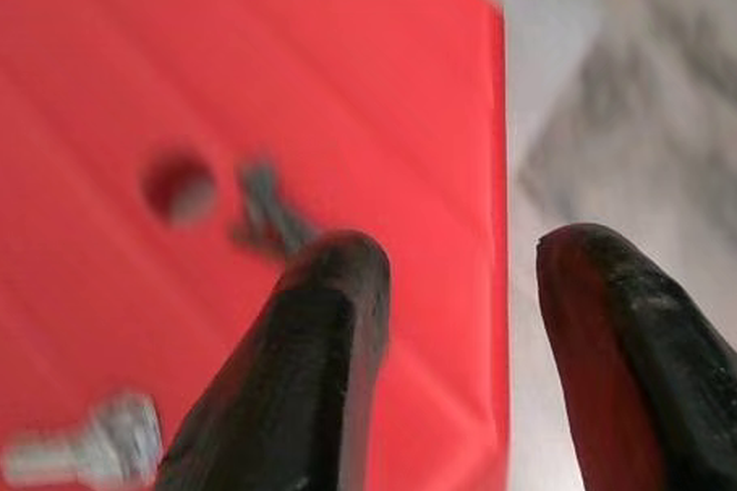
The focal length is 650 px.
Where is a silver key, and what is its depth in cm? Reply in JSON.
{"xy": [86, 446], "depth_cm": 22.3}
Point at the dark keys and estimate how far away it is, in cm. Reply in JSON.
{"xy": [264, 204], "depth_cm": 26.2}
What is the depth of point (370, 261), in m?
0.096
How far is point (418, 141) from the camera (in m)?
0.276
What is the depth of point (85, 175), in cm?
26.5
